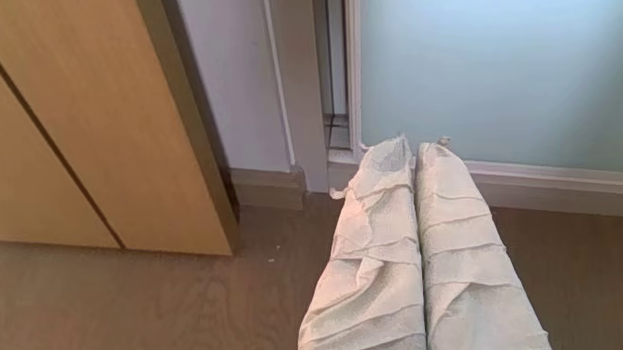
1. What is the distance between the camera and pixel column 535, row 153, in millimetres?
803 mm
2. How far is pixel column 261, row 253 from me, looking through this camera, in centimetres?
86.9 cm
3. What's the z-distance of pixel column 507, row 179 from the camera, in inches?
33.0 in
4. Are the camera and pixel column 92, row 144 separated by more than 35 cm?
Yep
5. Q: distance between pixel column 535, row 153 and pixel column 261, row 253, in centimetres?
40.3 cm
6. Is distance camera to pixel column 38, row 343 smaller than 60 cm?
Nope
